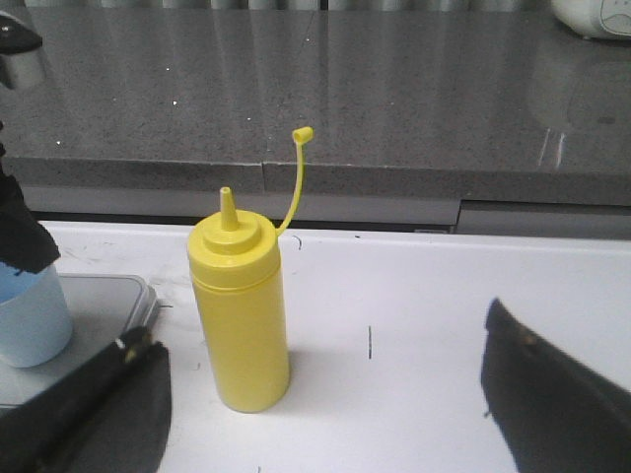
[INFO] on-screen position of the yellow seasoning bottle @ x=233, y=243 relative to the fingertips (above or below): above
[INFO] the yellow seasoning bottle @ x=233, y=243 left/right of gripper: left
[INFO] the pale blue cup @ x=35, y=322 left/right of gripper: left
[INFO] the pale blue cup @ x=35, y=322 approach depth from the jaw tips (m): 0.21
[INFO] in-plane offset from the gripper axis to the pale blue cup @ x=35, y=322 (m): 0.20 to the left and 0.12 down
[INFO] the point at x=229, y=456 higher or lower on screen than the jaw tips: lower
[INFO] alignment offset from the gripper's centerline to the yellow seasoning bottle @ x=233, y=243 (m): 0.05 to the left and 0.05 down
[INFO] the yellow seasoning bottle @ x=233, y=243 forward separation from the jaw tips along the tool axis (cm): 18
